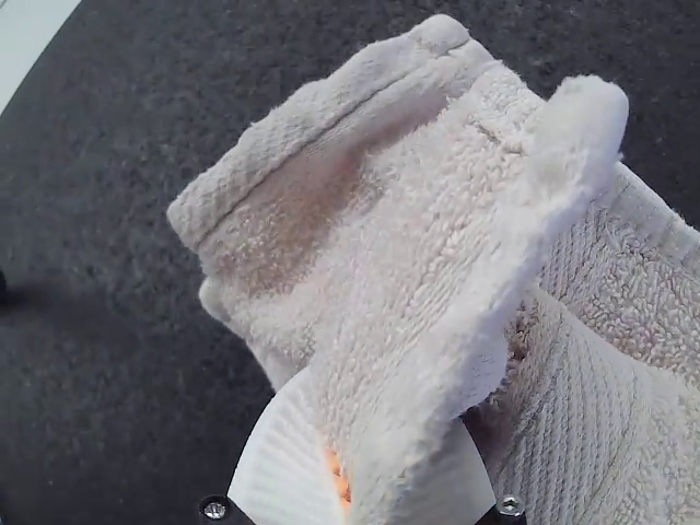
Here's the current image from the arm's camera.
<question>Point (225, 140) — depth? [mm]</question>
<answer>213 mm</answer>
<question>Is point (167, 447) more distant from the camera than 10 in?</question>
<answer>No</answer>
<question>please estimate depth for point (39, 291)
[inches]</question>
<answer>9.9 in</answer>
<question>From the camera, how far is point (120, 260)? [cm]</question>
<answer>22.7 cm</answer>
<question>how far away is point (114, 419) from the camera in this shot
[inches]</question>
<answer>8.4 in</answer>
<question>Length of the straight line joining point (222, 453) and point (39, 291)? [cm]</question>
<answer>13.4 cm</answer>
